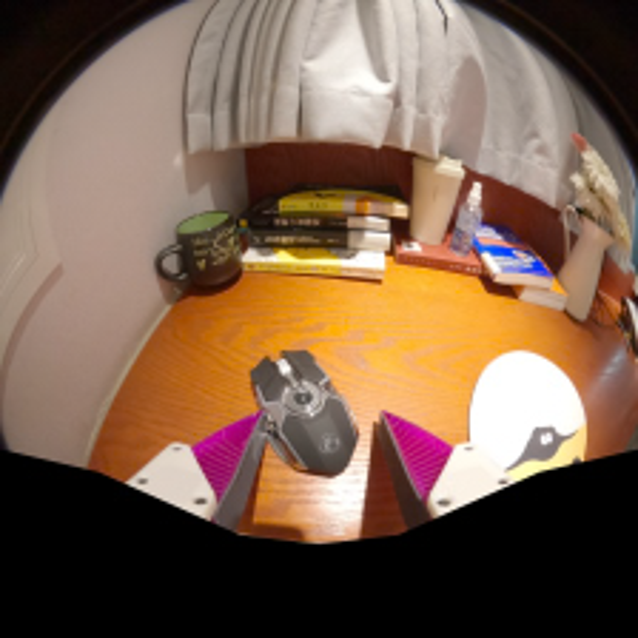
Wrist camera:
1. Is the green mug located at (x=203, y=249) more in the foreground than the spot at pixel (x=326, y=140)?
No.
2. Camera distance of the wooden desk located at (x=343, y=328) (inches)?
11.4
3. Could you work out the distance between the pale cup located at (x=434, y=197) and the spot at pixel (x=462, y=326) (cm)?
21.2
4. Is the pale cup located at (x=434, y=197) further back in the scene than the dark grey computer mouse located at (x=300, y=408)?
Yes.
